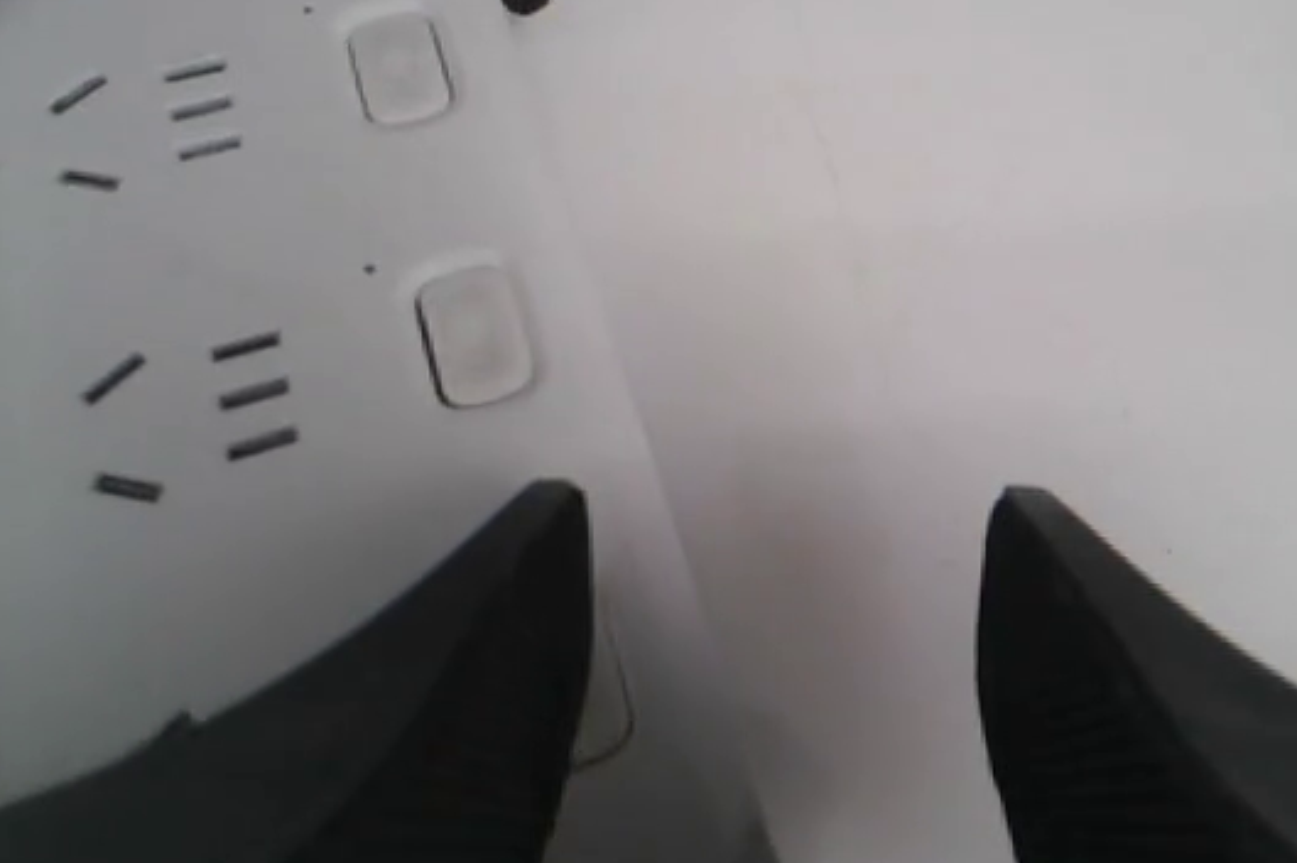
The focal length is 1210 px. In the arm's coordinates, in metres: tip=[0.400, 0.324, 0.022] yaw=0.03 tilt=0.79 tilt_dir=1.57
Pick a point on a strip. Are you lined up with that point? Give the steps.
Strip: pixel (214, 251)
Going straight down, the gripper lands at: (767, 685)
Gap right in the picture ≈ -0.069 m
Gap up in the picture ≈ 0.045 m
Picture right, in the arm's axes = (cos(yaw), sin(yaw)) = (cos(0.03), sin(0.03)) = (1.000, 0.030)
Picture up, in the arm's axes = (-sin(yaw), cos(yaw)) = (-0.030, 1.000)
Move = gap right × picture right + gap up × picture up = -0.069 × (1.000, 0.030) + 0.045 × (-0.030, 1.000) = (-0.070, 0.043) m
Target = tip + move = (0.400, 0.324) + (-0.070, 0.043) = (0.330, 0.367) m
Length of the move = √((-0.070)² + 0.043²) = 0.082 m
Lined up (within 0.02 m)? 0.082 ≥ 0.02, so no
